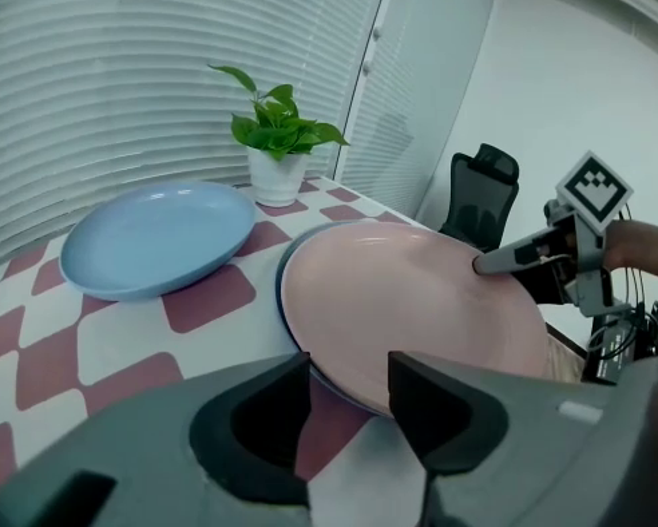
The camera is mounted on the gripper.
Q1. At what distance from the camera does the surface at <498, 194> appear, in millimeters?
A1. 966 mm

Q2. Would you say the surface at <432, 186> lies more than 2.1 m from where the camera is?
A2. No

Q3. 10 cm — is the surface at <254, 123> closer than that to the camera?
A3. No

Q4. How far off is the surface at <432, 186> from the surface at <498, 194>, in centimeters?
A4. 53.0 cm

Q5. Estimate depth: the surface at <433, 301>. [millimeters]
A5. 179 mm

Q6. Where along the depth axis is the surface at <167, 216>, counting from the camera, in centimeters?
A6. 25.5 cm

